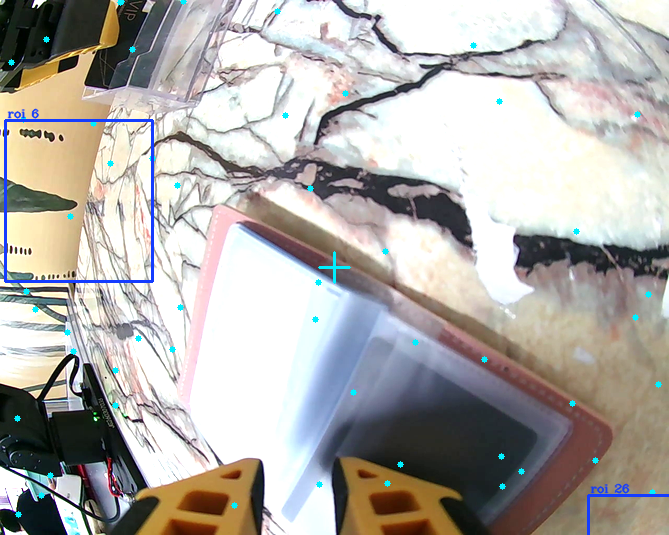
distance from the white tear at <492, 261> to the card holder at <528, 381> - 3.2 cm
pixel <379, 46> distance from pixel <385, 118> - 3.1 cm
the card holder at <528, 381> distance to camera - 6.6 cm
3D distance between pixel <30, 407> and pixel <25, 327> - 32.7 cm
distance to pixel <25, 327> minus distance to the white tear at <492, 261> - 39.4 cm
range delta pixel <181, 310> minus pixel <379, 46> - 8.4 cm
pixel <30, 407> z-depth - 24.3 cm
